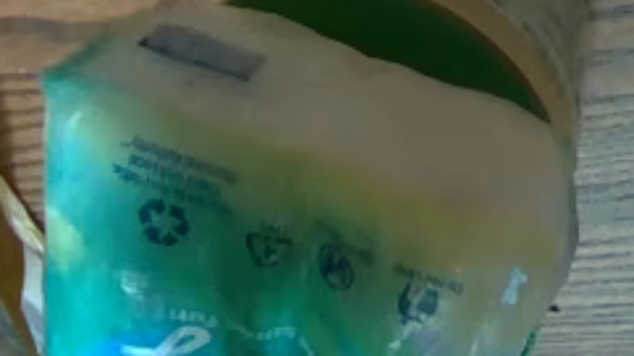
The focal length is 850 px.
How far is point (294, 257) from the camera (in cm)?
8.0
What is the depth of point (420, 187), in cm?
7.7
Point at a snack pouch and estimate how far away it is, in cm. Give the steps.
Location: (315, 200)
Edges: (51, 253), (520, 353)
Span in pixels = √((520 − 51)² + (353 − 253)²) = 480 px
Real span ≈ 4.7 cm
Depth = focal length × real span ÷ span in pixels = 850 × 4.7 ÷ 480 = 8.3 cm
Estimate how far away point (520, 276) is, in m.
0.078
